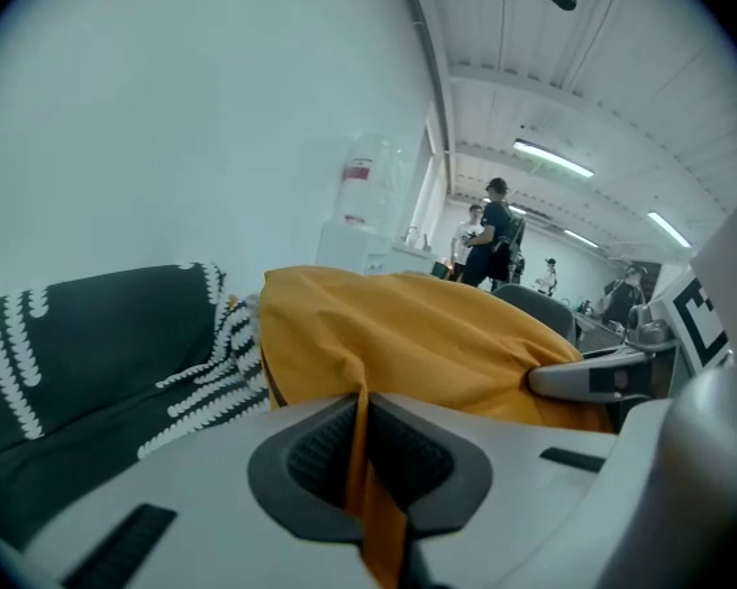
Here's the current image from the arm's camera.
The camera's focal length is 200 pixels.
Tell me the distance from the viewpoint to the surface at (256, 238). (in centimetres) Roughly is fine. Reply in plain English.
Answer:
The camera is separated from the surface at (256, 238) by 69 cm.
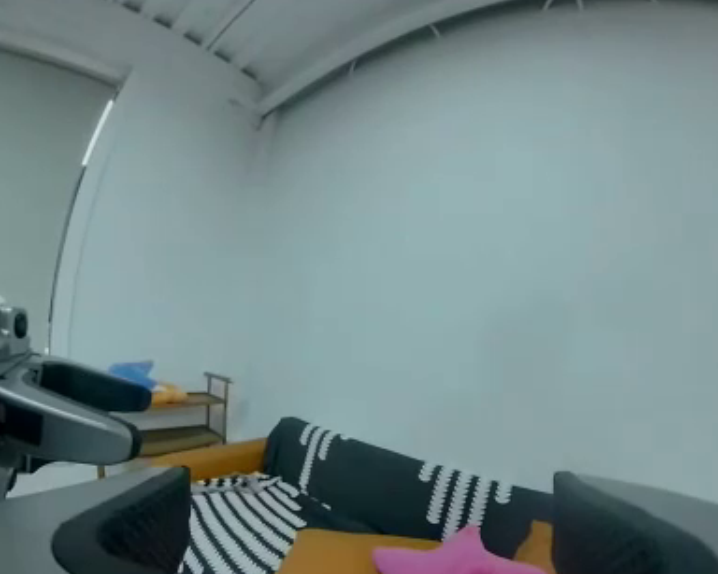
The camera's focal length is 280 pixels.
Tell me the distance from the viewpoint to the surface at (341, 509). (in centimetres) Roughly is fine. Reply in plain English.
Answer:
The camera is separated from the surface at (341, 509) by 93 cm.
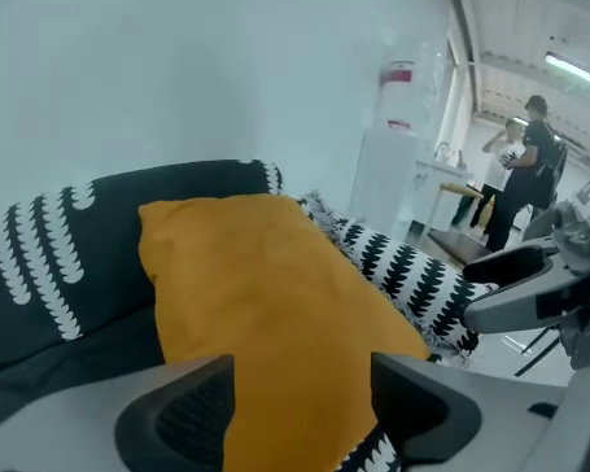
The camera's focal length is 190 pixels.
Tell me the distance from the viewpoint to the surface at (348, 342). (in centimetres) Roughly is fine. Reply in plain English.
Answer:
The camera is separated from the surface at (348, 342) by 23 cm.
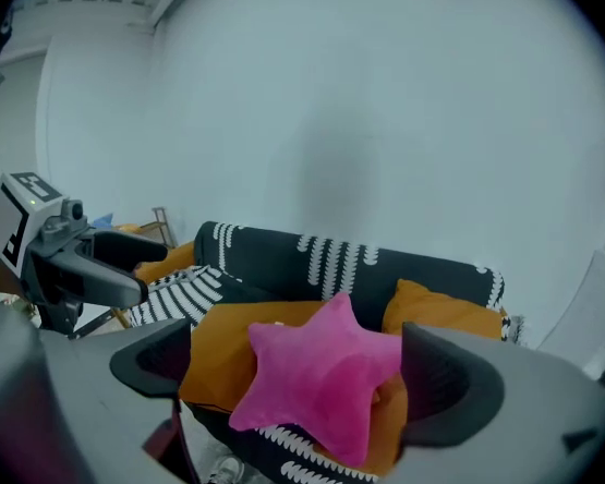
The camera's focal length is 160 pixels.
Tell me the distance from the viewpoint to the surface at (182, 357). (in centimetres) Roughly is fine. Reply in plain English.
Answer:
The camera is separated from the surface at (182, 357) by 8 cm.
